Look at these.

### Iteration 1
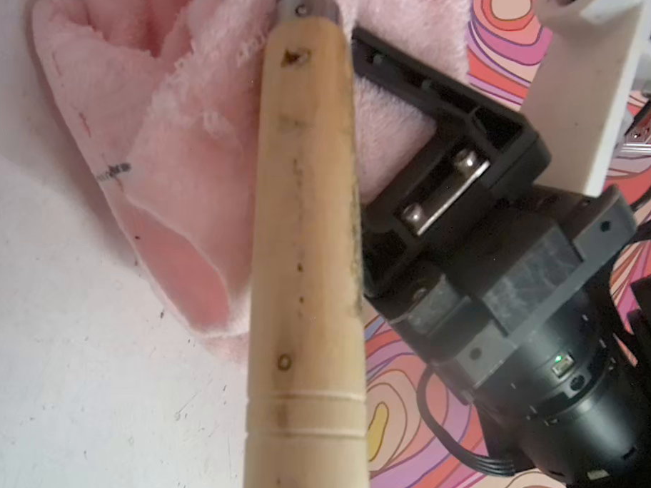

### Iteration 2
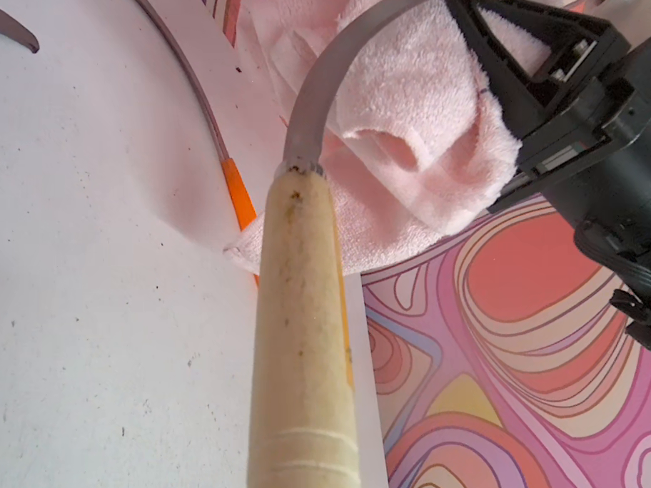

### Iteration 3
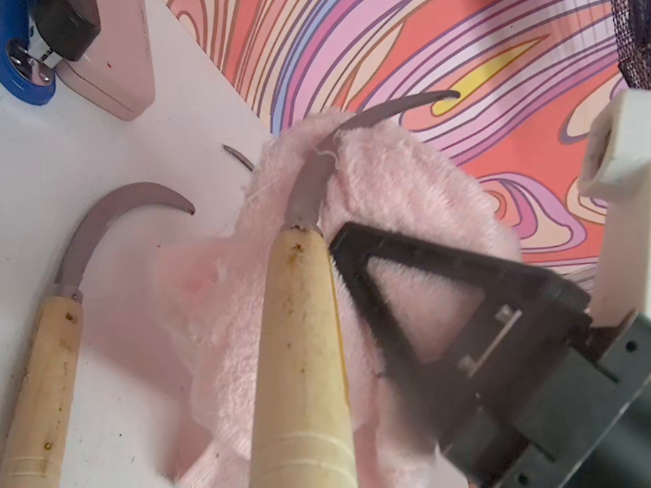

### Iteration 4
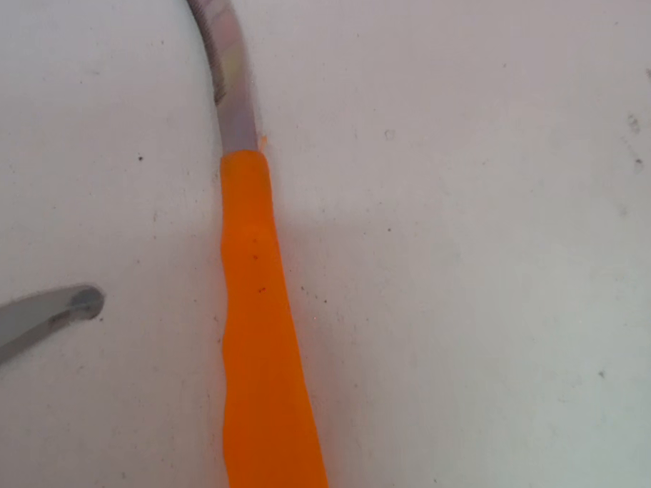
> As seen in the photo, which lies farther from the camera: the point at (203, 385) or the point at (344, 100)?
The point at (344, 100)
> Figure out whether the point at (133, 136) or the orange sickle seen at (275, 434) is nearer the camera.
The orange sickle seen at (275, 434)
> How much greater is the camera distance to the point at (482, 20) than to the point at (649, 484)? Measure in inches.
2.0 inches
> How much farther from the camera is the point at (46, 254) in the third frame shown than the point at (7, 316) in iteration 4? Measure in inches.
4.6 inches
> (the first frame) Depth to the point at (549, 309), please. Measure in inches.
5.2 inches
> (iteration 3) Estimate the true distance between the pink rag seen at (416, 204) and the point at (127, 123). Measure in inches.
10.4 inches
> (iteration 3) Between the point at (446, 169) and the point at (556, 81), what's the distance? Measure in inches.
21.5 inches
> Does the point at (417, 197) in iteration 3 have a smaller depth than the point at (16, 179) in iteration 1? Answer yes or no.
No
